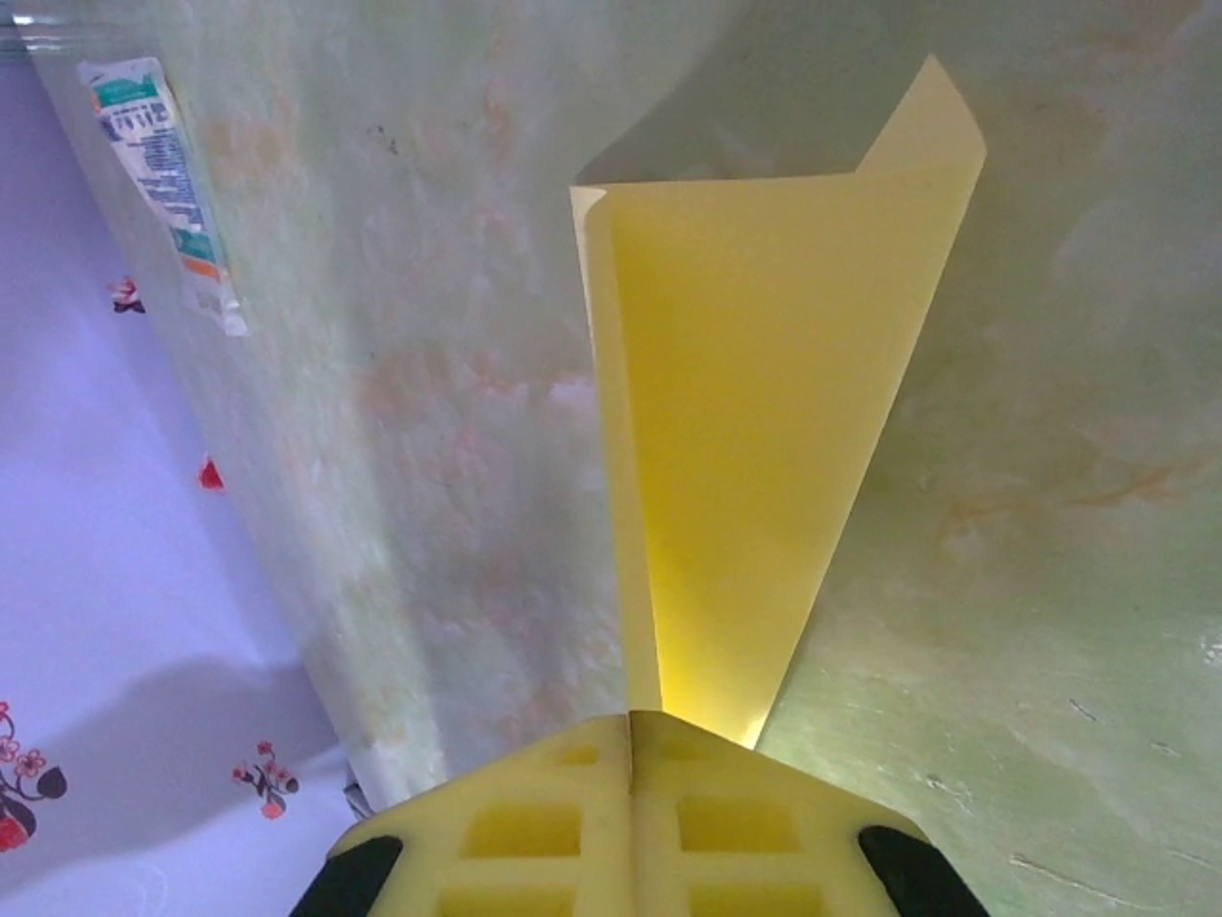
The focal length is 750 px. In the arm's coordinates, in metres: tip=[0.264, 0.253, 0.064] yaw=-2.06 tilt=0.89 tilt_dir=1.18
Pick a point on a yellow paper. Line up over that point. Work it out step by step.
Yellow paper: pixel (757, 306)
Where the gripper would land: (871, 579)
Gap right in the image ≈ -0.019 m
Gap up in the image ≈ 0.043 m
Image right, in the arm's axes = (cos(yaw), sin(yaw)) = (cos(-2.06), sin(-2.06)) = (-0.470, -0.883)
Image up, in the arm's axes = (-sin(yaw), cos(yaw)) = (0.883, -0.470)
Move = gap right × image right + gap up × image up = -0.019 × (-0.470, -0.883) + 0.043 × (0.883, -0.470) = (0.047, -0.003) m
New position = tip + move = (0.264, 0.253) + (0.047, -0.003) = (0.311, 0.250) m
Distance to move = √(0.047² + (-0.003)²) = 0.047 m
Lined up already (within 0.02 m)? 0.047 ≥ 0.02, so no
